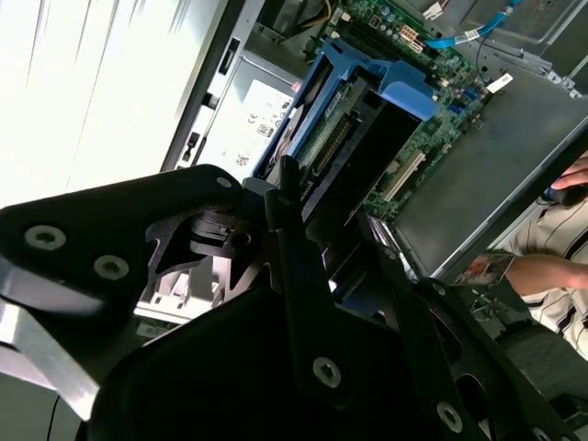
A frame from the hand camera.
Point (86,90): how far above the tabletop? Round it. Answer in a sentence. Its height is 0 centimetres.
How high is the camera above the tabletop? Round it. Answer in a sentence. The camera is at 44 centimetres.
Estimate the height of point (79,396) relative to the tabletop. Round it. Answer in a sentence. It's 40 centimetres up.
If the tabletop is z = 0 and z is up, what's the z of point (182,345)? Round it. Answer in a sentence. It's 40 centimetres up.
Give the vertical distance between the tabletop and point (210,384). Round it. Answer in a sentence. Its height is 41 centimetres.
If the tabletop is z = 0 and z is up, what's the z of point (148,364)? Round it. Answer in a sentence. Its height is 40 centimetres.
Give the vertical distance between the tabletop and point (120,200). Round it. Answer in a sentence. It's 37 centimetres up.
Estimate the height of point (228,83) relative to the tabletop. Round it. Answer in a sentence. Its height is 15 centimetres.
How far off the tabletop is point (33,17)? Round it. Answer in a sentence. Its height is 0 centimetres.
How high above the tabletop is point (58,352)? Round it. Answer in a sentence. It's 40 centimetres up.
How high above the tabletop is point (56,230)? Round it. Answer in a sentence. It's 38 centimetres up.
